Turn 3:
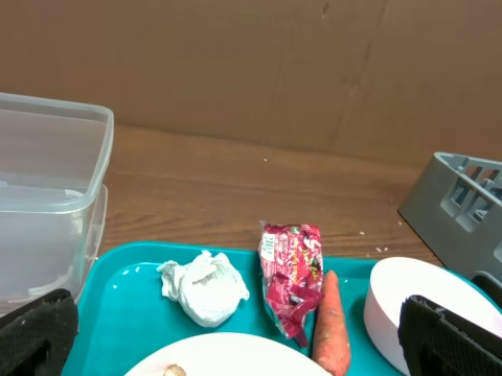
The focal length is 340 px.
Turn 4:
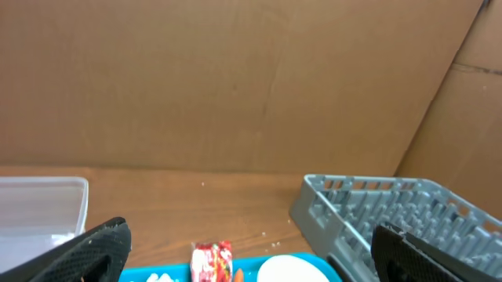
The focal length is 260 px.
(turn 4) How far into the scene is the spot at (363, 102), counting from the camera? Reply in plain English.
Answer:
The estimated depth of the spot at (363, 102) from the camera is 0.822 m.
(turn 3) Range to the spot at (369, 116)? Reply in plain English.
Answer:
Measured from the camera, the spot at (369, 116) is 0.664 m away.
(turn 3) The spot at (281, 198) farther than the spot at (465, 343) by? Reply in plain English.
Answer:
The difference in camera distance, the spot at (281, 198) minus the spot at (465, 343), is 0.424 m.
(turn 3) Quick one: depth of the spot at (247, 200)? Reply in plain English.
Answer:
The spot at (247, 200) appears at a camera distance of 0.470 m.
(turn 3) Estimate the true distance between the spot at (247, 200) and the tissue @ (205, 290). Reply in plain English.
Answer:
distance from the spot at (247, 200) to the tissue @ (205, 290) is roughly 0.208 m
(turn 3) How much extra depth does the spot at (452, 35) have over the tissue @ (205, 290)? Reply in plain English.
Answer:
The camera's distance to the spot at (452, 35) is greater than its distance to the tissue @ (205, 290) by 0.329 m.
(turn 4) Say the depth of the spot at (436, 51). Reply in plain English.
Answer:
The spot at (436, 51) has a depth from the camera of 0.836 m.
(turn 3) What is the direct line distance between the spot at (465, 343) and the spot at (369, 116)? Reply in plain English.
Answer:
The distance of the spot at (465, 343) from the spot at (369, 116) is about 0.644 m.
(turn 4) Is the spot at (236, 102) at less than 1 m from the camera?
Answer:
Yes.
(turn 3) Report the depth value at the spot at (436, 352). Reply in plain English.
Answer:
The depth at the spot at (436, 352) is 0.081 m.
